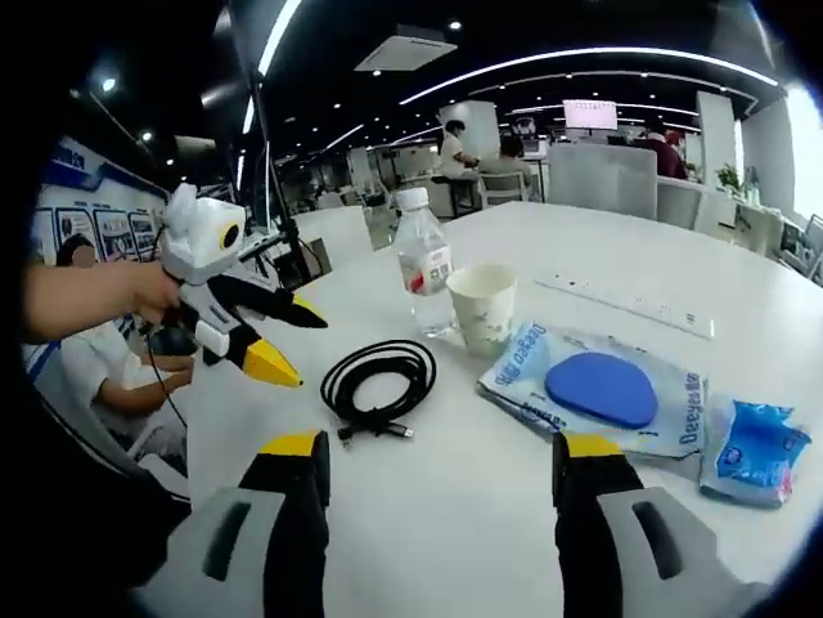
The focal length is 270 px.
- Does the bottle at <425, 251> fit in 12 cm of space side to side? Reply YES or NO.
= YES
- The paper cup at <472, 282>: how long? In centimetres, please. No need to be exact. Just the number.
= 10
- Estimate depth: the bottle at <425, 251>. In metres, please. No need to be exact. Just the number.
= 0.29
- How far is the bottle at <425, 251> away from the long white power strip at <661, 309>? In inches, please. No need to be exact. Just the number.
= 14
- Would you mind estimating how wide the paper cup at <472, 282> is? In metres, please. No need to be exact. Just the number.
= 0.06
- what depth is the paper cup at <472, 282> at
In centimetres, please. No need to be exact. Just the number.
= 31
